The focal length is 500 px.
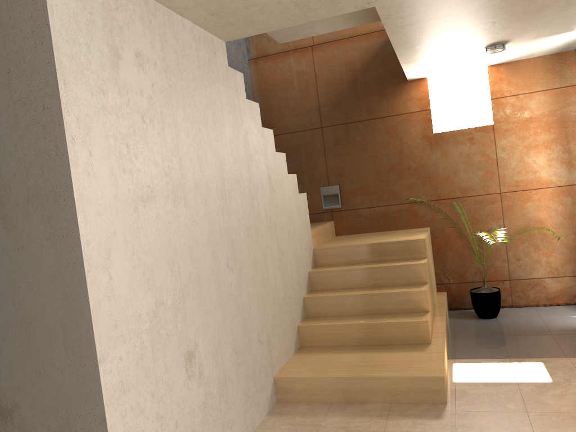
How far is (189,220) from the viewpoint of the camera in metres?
2.63

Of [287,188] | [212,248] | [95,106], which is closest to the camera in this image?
[95,106]

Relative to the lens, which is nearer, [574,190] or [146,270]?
[146,270]

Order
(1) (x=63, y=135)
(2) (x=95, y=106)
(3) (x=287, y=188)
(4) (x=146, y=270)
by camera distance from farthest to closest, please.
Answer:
(3) (x=287, y=188)
(4) (x=146, y=270)
(2) (x=95, y=106)
(1) (x=63, y=135)

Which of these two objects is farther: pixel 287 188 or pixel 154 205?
pixel 287 188

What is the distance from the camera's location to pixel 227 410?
2805 mm

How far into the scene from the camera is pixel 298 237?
442 cm

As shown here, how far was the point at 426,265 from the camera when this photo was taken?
4254mm

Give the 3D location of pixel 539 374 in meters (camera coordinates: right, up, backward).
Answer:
(1.73, -1.09, -3.43)

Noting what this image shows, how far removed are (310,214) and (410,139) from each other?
140 cm

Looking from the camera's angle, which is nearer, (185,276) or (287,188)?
(185,276)

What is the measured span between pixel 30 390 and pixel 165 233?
85cm

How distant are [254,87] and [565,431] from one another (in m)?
4.62

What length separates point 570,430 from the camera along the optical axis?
2671 mm

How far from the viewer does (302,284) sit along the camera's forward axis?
4378mm

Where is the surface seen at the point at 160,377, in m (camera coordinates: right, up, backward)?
(-0.57, -0.72, -2.23)

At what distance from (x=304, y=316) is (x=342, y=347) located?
0.50m

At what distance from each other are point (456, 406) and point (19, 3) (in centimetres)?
311

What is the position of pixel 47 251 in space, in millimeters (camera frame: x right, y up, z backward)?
(-918, -136, -1905)

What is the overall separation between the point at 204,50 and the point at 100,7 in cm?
96

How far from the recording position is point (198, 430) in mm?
2496

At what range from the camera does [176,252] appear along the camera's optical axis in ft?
8.11

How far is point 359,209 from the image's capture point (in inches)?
222
